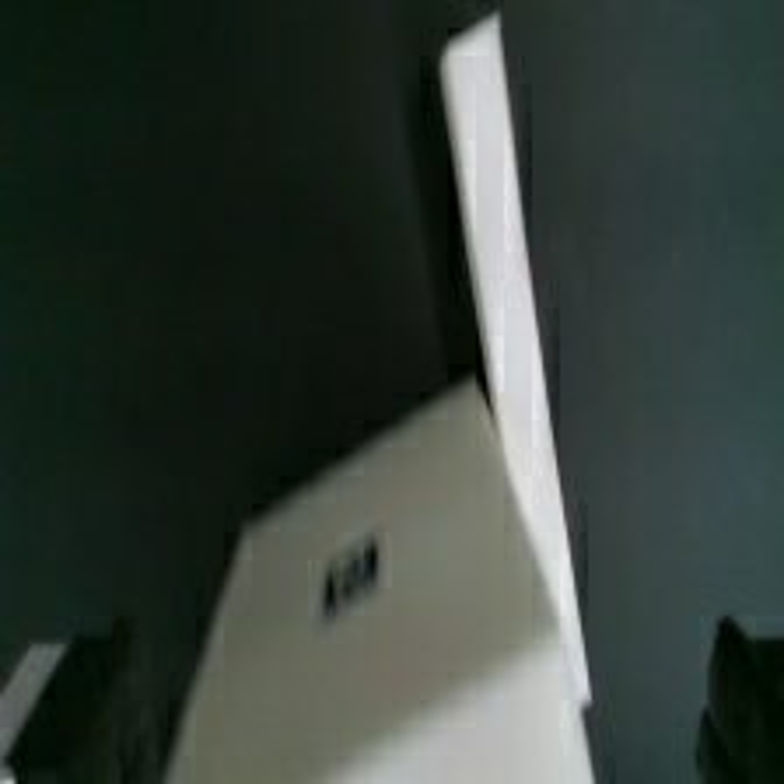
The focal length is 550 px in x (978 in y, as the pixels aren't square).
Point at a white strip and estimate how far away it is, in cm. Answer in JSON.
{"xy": [470, 68], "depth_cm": 21.5}
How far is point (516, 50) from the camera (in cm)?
24.4
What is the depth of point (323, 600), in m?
0.197
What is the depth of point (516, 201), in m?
0.224
